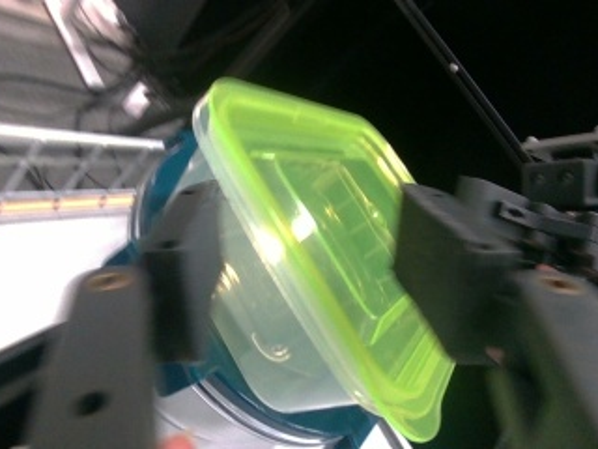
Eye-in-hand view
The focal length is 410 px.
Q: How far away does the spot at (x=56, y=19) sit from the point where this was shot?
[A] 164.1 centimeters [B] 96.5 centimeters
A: [A]
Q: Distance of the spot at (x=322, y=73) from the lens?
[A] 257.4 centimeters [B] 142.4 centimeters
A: [B]
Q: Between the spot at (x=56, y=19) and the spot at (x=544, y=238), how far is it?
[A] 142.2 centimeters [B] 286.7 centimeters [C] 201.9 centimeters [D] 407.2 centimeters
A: [C]
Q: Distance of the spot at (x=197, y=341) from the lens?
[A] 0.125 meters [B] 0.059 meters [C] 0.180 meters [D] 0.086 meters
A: [D]
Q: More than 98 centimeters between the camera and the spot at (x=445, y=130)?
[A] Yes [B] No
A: [A]
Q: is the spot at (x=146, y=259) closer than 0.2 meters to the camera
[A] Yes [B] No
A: [A]
